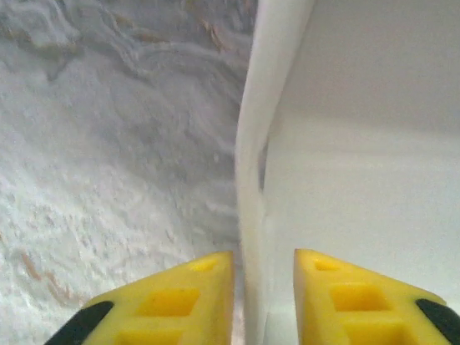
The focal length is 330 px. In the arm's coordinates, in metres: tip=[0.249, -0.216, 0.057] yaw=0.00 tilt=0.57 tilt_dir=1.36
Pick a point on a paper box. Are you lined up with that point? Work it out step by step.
Paper box: at (386, 153)
Where the gripper would land: (248, 242)
Error right in the image ~ 0.058 m
Error up in the image ~ 0.037 m
Image right, in the arm's axes = (cos(yaw), sin(yaw)) = (cos(0.00), sin(0.00)) = (1.000, 0.000)
Image up, in the arm's axes = (-sin(yaw), cos(yaw)) = (0.000, 1.000)
Move = error right * image right + error up * image up = 0.058 * (1.000, 0.000) + 0.037 * (0.000, 1.000) = (0.058, 0.037) m
Target = tip + move = (0.249, -0.216) + (0.058, 0.037) = (0.307, -0.179) m
Distance to move = sqrt(0.058**2 + 0.037**2) = 0.069 m
Lined up (within 0.02 m)? 0.069 >= 0.02, so no
